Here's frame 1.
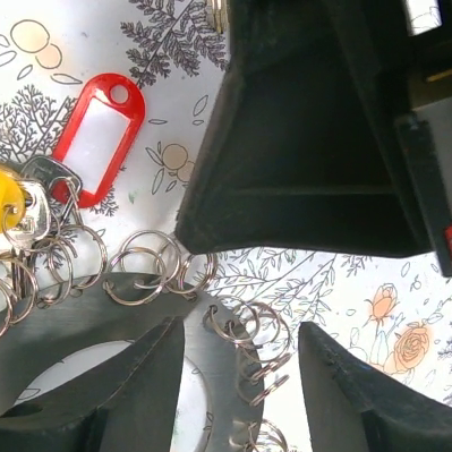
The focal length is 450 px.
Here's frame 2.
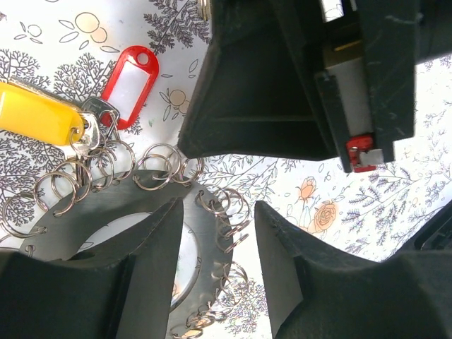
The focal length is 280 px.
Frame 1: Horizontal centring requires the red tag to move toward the right.
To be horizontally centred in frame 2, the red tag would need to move right.
